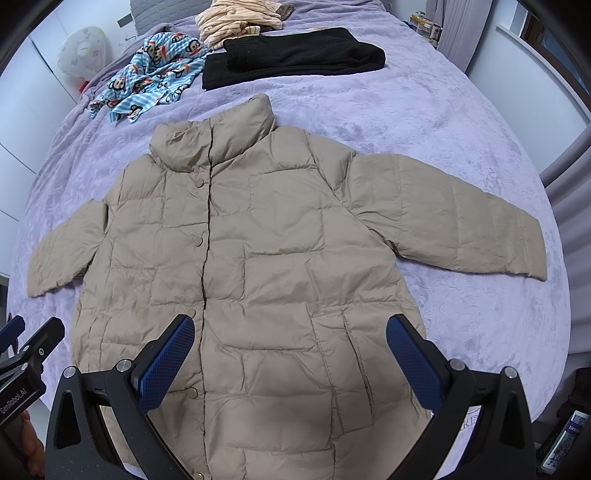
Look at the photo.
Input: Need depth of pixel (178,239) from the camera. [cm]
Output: Around 28.7 cm.
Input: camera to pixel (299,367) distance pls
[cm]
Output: 22.4 cm from the camera.
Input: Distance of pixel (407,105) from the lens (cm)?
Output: About 36.5 cm.
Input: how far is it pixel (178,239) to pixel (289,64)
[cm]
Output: approx 48.6 cm
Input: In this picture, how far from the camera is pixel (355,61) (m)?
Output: I'd estimate 0.404 m.
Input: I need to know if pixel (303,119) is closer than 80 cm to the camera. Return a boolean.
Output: True
